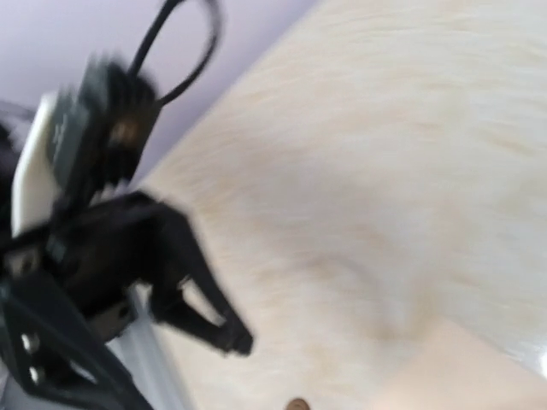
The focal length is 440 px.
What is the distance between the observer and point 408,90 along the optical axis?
0.476m

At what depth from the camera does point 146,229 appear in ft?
0.696

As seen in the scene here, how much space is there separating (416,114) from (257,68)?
0.366 m

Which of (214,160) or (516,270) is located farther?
(214,160)

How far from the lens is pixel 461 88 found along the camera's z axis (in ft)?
1.404

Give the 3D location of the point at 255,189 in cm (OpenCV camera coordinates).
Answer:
(-1.8, -2.0, 53.7)

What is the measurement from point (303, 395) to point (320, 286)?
0.099 meters

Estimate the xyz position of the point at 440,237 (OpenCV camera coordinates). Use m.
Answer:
(0.143, 0.026, 0.349)

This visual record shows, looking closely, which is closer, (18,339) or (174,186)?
(18,339)

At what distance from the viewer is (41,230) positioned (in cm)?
18.5

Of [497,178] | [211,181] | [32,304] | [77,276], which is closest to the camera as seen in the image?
[32,304]

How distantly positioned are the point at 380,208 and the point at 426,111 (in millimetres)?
125

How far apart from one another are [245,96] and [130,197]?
0.510 m

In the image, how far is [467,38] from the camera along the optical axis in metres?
0.467

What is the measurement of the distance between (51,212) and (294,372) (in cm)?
24.8

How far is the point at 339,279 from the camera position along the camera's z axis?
0.386 metres

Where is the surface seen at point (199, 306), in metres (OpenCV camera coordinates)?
(-0.077, 0.112, 0.473)

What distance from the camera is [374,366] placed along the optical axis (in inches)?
12.54

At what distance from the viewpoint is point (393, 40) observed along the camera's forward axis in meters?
0.549

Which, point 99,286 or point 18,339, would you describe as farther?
point 99,286

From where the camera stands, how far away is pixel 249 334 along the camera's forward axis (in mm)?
196

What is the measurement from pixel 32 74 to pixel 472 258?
66.3 centimetres

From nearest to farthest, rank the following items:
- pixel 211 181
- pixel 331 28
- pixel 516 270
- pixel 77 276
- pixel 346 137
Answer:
pixel 77 276, pixel 516 270, pixel 346 137, pixel 211 181, pixel 331 28
